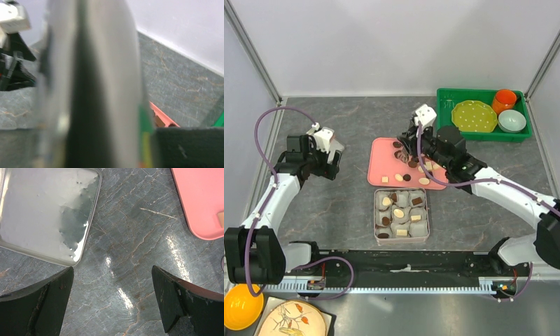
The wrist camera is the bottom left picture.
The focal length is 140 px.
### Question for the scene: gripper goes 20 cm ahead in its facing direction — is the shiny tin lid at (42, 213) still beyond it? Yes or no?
no

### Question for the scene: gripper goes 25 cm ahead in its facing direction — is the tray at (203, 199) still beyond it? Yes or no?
no

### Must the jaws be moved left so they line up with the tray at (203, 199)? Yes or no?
no

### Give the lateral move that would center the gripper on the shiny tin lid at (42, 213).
left: 13.1 cm

